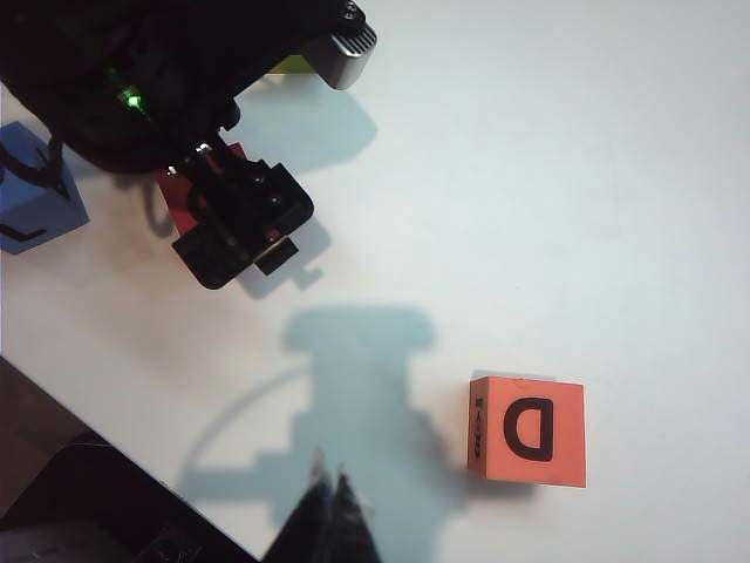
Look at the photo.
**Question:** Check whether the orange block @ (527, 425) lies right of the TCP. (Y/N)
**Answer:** Y

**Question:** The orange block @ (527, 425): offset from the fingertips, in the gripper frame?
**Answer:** 8.1 cm to the right, 12.5 cm down, 13.4 cm forward

